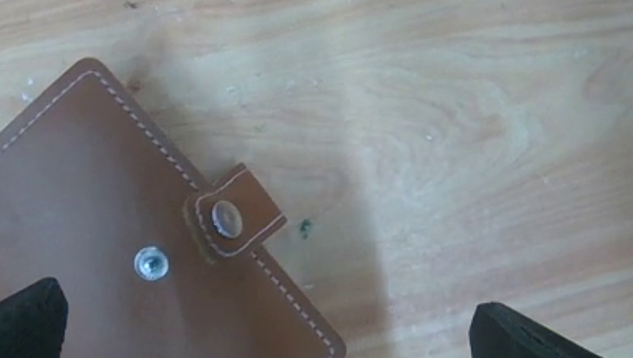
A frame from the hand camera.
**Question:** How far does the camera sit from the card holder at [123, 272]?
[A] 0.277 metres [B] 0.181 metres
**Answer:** B

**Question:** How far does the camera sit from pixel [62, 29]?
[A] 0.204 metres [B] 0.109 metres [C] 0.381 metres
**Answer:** A

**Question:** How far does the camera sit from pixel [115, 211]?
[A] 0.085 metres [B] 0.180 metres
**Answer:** B

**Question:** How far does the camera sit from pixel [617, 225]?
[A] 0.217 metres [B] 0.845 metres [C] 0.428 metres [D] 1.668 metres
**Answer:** A

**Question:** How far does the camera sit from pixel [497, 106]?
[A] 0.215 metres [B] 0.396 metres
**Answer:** A

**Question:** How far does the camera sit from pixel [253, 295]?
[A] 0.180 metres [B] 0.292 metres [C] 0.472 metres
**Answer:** A

